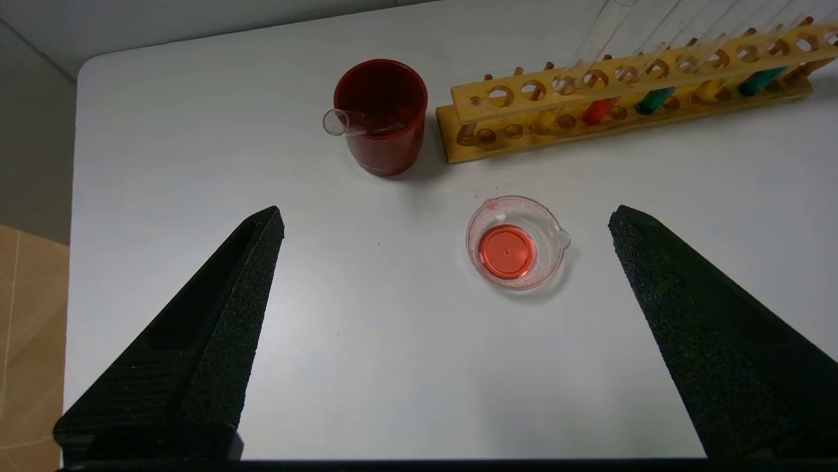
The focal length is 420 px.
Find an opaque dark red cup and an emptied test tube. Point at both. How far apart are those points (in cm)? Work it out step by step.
Opaque dark red cup: at (380, 90), depth: about 41.3 cm
Emptied test tube: at (603, 37), depth: about 31.0 cm
Difference across the image: about 17.4 cm
Depth difference = 41.3 - 31.0 = 10.3 cm
Distance = sqrt(difference across the image^2 + depth difference^2) = sqrt(17.4^2 + 10.3^2) = 20.2 cm
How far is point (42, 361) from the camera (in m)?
1.167
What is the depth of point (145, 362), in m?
0.071
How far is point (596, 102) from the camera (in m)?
0.420
